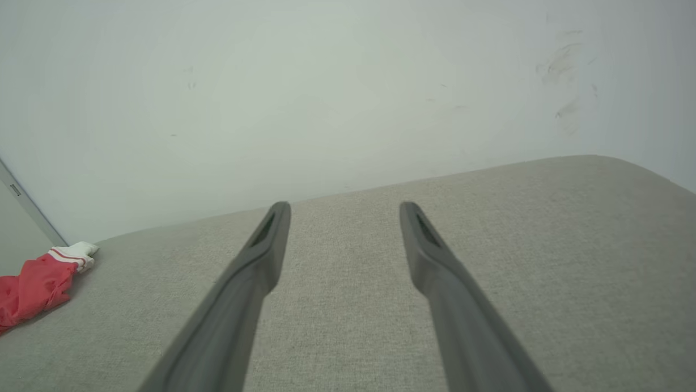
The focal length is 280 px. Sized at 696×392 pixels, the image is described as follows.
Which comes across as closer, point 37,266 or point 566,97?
point 37,266

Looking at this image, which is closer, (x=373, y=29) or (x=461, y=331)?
(x=461, y=331)

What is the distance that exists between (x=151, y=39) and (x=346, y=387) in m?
0.721

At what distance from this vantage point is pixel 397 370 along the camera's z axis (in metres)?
0.206

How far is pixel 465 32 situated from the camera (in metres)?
0.503

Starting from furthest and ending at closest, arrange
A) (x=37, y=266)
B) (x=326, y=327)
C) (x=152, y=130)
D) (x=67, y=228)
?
(x=67, y=228), (x=152, y=130), (x=37, y=266), (x=326, y=327)

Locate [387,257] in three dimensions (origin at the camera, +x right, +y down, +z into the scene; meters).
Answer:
(0.043, 0.068, 0.307)

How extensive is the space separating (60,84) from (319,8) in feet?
2.151

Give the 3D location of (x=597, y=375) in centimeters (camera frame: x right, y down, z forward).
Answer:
(16.5, 11.9, 17.5)

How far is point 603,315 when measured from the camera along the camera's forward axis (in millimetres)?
205

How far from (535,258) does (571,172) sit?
20.6cm

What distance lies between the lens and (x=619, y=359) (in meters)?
0.179

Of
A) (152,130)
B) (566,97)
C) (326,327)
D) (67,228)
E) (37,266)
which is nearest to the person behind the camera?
(326,327)

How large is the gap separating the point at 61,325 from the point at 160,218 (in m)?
0.474

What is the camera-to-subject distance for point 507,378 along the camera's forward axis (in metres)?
0.054

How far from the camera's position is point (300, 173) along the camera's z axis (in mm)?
664

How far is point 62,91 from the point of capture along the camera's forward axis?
24.49 inches

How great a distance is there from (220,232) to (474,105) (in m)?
0.541

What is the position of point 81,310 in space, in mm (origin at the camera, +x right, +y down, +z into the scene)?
(-365, 157, 355)

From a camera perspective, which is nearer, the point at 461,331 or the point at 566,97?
the point at 461,331

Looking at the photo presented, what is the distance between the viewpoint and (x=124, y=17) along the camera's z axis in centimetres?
53.9

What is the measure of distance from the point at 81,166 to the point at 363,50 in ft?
2.659

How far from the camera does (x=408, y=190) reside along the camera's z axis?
0.446 metres
